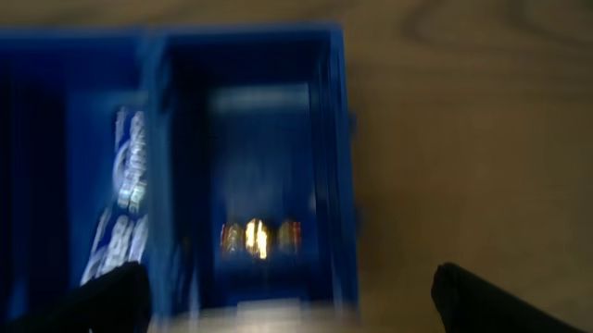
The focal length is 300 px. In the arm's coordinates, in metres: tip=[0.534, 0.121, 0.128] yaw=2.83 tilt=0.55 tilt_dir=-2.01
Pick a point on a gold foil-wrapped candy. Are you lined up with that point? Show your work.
Gold foil-wrapped candy: at (260, 237)
Where the gripper would land: (282, 218)
Error right in the picture ≈ -0.016 m
Error up in the picture ≈ -0.013 m
Picture right, in the arm's axes = (cos(yaw), sin(yaw)) = (cos(2.83), sin(2.83)) = (-0.952, 0.307)
Picture up, in the arm's axes = (-sin(yaw), cos(yaw)) = (-0.307, -0.952)
Move = error right × picture right + error up × picture up = -0.016 × (-0.952, 0.307) + (-0.013) × (-0.307, -0.952) = (0.019, 0.007) m
Target = tip + move = (0.534, 0.121) + (0.019, 0.007) = (0.553, 0.128) m
Distance to move = √(0.019² + 0.007²) = 0.02025 m
Lined up (within 0.02 m)? 0.02025 ≥ 0.02, so no
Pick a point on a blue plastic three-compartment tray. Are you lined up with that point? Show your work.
Blue plastic three-compartment tray: at (338, 166)
Where the gripper would land: (282, 218)
Error right in the picture ≈ 0.026 m
Error up in the picture ≈ 0.036 m
Picture right, in the arm's axes = (cos(yaw), sin(yaw)) = (cos(2.83), sin(2.83)) = (-0.952, 0.307)
Picture up, in the arm's axes = (-sin(yaw), cos(yaw)) = (-0.307, -0.952)
Move = error right × picture right + error up × picture up = 0.026 × (-0.952, 0.307) + 0.036 × (-0.307, -0.952) = (-0.036, -0.026) m
Target = tip + move = (0.534, 0.121) + (-0.036, -0.026) = (0.498, 0.095) m
Distance to move = √((-0.036)² + (-0.026)²) = 0.044 m
Lined up (within 0.02 m)? 0.044 ≥ 0.02, so no
